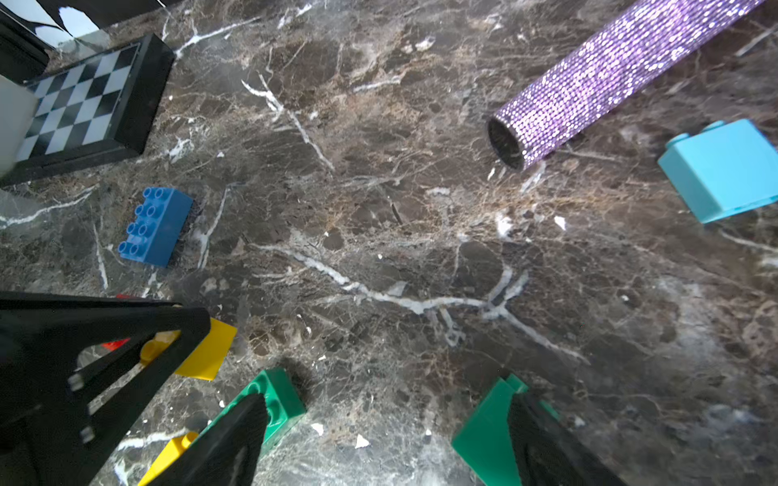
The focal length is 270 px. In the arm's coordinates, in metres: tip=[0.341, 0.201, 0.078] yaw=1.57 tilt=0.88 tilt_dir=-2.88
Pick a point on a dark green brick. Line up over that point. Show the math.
Dark green brick: at (274, 395)
Going straight down, the gripper lands at: (421, 389)
Gap right in the picture: about -0.083 m
Gap up in the picture: about -0.004 m
Picture right, in the arm's axes = (cos(yaw), sin(yaw)) = (cos(1.57), sin(1.57)) = (0.001, 1.000)
Picture up, in the arm's axes = (-sin(yaw), cos(yaw)) = (-1.000, 0.001)
Move = gap right * picture right + gap up * picture up = -0.083 * (0.001, 1.000) + (-0.004) * (-1.000, 0.001) = (0.004, -0.083) m
Goal = tip + move = (0.341, 0.201) + (0.004, -0.083) = (0.345, 0.118) m
Length of the move = sqrt(0.004^2 + (-0.083)^2) = 0.083 m
Already lined up (within 0.02 m)? 0.083 >= 0.02, so no
